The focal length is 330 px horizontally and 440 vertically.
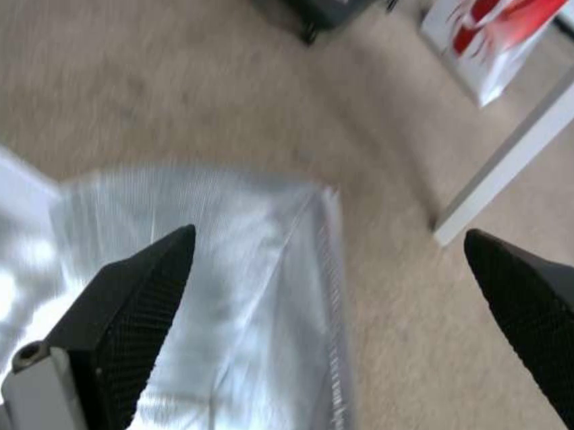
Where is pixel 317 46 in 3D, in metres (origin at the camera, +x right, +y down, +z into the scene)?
(0.073, -0.301, 0.779)

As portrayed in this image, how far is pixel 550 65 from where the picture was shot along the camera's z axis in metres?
1.480

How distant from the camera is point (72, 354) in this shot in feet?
0.217

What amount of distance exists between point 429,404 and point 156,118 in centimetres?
51.3

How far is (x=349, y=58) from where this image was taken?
810mm

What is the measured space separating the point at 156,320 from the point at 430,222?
0.631 m

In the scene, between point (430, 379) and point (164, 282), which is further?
point (430, 379)

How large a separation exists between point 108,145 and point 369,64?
631mm

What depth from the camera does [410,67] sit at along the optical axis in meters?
0.916

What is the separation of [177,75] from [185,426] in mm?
423

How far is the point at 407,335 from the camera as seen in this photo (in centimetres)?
49.1

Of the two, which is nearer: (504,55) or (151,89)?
(151,89)

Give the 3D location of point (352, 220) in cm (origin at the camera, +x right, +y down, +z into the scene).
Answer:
(11.3, 0.8, 56.0)

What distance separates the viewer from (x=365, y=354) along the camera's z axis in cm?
45.1

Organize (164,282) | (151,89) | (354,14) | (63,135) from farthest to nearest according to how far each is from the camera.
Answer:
(354,14) > (151,89) > (63,135) > (164,282)

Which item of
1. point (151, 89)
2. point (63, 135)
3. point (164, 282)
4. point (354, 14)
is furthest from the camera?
point (354, 14)

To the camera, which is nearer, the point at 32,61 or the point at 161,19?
the point at 32,61

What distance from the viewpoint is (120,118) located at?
1.593 feet

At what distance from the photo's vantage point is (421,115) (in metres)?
0.815

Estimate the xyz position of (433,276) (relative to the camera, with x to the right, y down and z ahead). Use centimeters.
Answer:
(26.1, 8.3, 56.8)

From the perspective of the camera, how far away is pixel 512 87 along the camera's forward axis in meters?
1.152

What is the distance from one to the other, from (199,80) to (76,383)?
564 mm

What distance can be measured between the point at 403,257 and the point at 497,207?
14.03 inches
